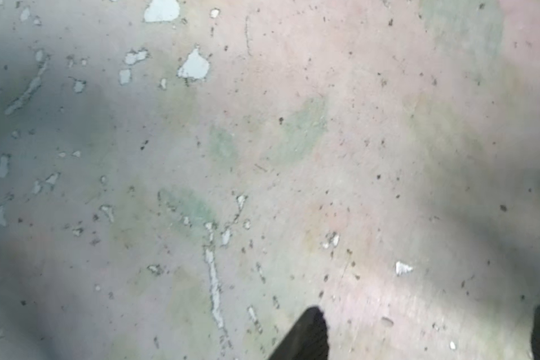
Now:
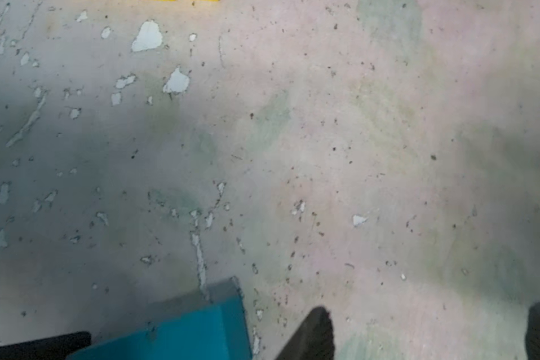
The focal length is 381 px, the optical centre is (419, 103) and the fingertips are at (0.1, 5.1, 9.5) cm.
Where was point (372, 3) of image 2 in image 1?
out of view
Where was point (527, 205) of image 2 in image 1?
out of view
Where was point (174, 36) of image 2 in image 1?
[193, 9]
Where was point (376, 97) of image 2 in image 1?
[436, 120]
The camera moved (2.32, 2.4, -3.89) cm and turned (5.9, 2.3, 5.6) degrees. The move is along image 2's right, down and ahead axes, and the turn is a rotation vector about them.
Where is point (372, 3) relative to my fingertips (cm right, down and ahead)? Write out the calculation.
Match in image 1: out of view, so can't triangulate
Depth ≈ 19.6 cm
Right of the camera ≈ -2.4 cm
Down from the camera ≈ -4.8 cm
From the fingertips = (right, down, depth) − fingertips = (-2.4, -4.8, 19.6) − (0.1, 5.1, 9.5) = (-2.5, -9.9, 10.1) cm
Between the fingers? no
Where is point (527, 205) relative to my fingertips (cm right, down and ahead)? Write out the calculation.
Match in image 1: out of view, so can't triangulate
Depth ≈ 16.5 cm
Right of the camera ≈ 4.7 cm
Down from the camera ≈ 4.1 cm
From the fingertips = (right, down, depth) − fingertips = (4.7, 4.1, 16.5) − (0.1, 5.1, 9.5) = (4.6, -1.0, 7.0) cm
Between the fingers? no
